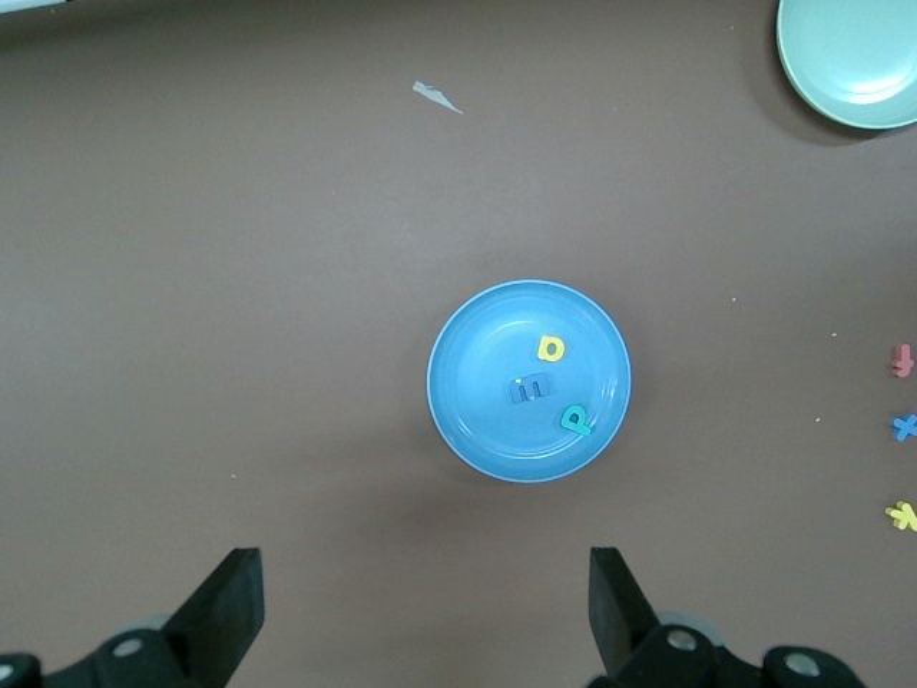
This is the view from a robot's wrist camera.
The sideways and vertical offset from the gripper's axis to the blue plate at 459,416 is 0.006 meters right and 0.037 meters down.
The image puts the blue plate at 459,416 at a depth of 0.549 meters.
